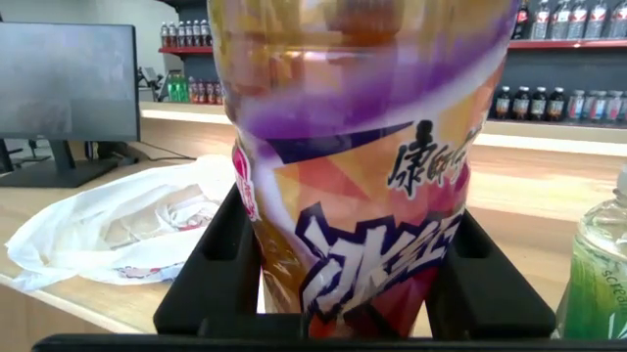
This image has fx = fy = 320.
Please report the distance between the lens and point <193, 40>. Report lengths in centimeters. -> around 220.9 cm
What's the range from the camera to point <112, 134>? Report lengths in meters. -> around 0.798 m
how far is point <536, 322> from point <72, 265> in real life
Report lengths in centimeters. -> around 49.3 cm
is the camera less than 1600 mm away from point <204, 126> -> yes
